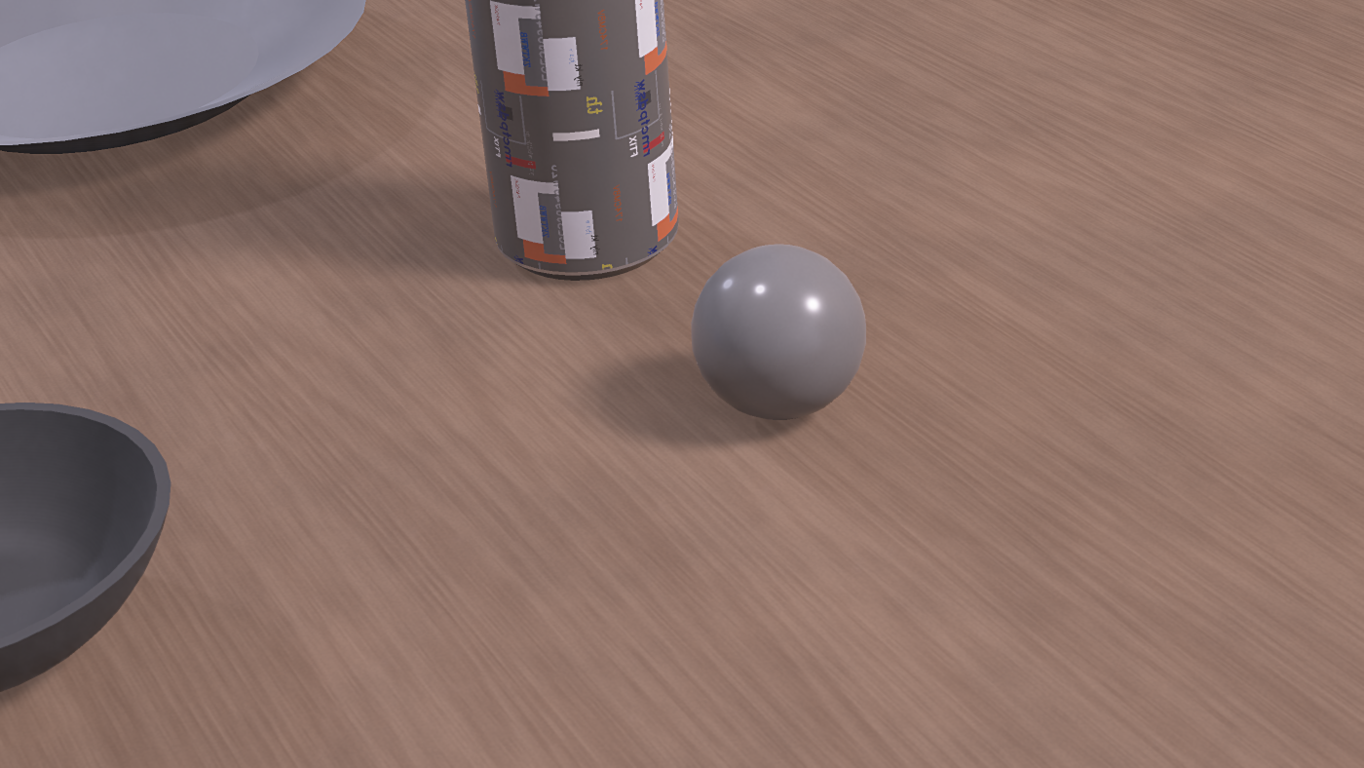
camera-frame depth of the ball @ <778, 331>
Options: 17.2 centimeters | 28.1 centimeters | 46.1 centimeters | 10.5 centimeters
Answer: 46.1 centimeters
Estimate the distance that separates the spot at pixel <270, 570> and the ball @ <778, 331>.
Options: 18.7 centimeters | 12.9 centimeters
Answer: 12.9 centimeters
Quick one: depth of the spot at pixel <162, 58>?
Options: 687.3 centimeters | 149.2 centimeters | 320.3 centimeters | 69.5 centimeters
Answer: 69.5 centimeters
